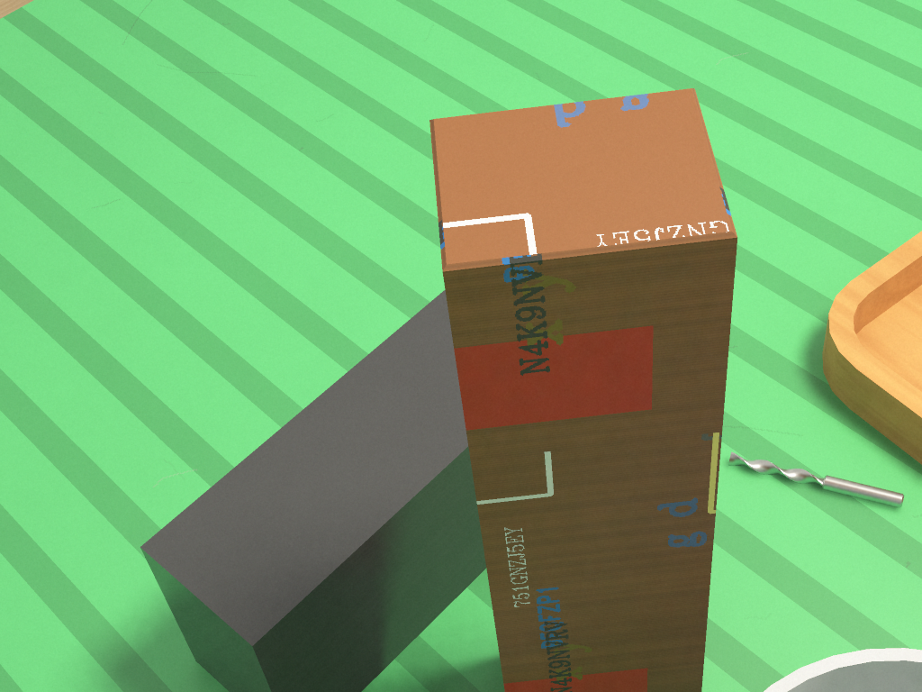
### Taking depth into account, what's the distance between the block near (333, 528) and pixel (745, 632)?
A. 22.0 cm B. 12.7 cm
B.

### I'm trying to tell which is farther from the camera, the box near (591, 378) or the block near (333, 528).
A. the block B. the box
A.

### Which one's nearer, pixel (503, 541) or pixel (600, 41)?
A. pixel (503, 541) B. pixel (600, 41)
A.

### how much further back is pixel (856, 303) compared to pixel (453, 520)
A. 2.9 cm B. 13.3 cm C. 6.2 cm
C.

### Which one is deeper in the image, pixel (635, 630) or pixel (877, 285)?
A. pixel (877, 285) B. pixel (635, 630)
A.

